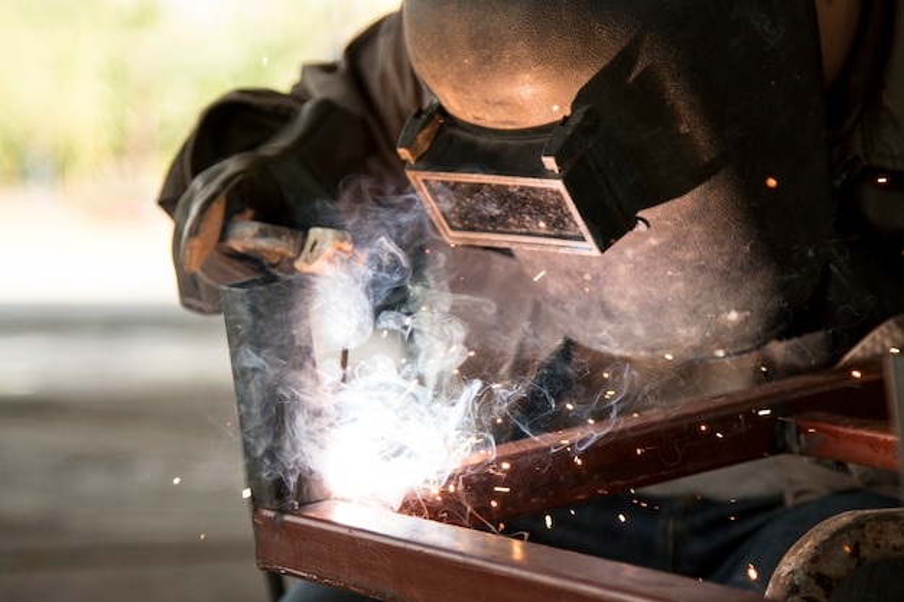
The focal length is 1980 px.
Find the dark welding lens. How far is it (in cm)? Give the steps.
Position in the image: (504, 211)
Edge pixels: (419, 191), (589, 233)
Size in the image = √((589 - 419)² + (233 - 191)²) = 175 px
Real size ≈ 10.8 cm
Distance from the camera = focal length · real size / size in the image = 1980 · 10.8 / 175 = 122.2 cm
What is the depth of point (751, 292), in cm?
127.5
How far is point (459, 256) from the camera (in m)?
1.458
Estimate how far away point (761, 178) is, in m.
1.233
